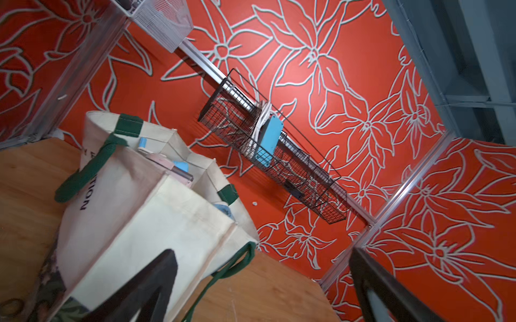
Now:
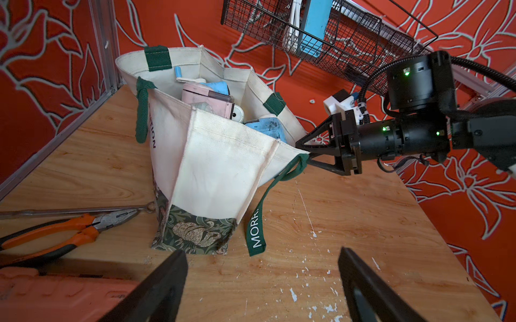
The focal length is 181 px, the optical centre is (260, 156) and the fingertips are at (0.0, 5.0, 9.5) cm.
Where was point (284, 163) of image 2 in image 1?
[233, 251]
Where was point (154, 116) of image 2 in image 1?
[103, 174]
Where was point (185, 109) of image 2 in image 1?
[153, 172]
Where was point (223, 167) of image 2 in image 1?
[170, 245]
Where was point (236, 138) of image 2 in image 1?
[195, 212]
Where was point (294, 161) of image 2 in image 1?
[243, 250]
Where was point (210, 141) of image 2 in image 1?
[167, 211]
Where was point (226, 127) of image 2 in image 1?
[189, 199]
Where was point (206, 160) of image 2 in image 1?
[154, 231]
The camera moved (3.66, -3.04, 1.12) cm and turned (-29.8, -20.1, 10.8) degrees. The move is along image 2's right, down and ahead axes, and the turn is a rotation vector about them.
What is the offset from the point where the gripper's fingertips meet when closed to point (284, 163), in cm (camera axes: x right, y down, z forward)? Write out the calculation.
In image 1: (233, 251)
Lens distortion: small, but non-square pixels can throw off triangulation
Estimated depth ≈ 27.5 cm
Right of the camera = (x − centre x) × depth ÷ focal length = (284 − 260) × 27.5 ÷ 181 = 3.6 cm
Down from the camera = (y − centre y) × depth ÷ focal length = (163 − 156) × 27.5 ÷ 181 = 1.1 cm
Offset = (right, down, depth) − fingertips = (3.6, 1.1, 27.5) − (0.0, 5.0, 9.5) = (3.6, -3.9, 18.0) cm
Between the fingers? no
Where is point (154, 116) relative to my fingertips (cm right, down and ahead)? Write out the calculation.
In image 1: (103, 174)
Lens distortion: small
Corrected for the turn = (103, 174) rotated by (29.8, 20.1, -10.8) degrees = (184, 101)
Shift in x = 184 − 154 = 30 px
Pixels from centre = 184 − 260 = -76 px
Depth = (focal length × move right − pixels from centre × move ahead) ÷ shift = (181 × 3.66 − (-76) × 1.12) ÷ 30 = (662.46 − (-85.12)) ÷ 30 = 747.58 ÷ 30 = 24.9 cm
Right of the camera ≈ -14.6 cm
Down from the camera ≈ -5.1 cm
Offset = (right, down, depth) − fingertips = (-14.6, -5.1, 24.9) − (0.0, 5.0, 9.5) = (-14.6, -10.1, 15.4) cm
Between the fingers? no
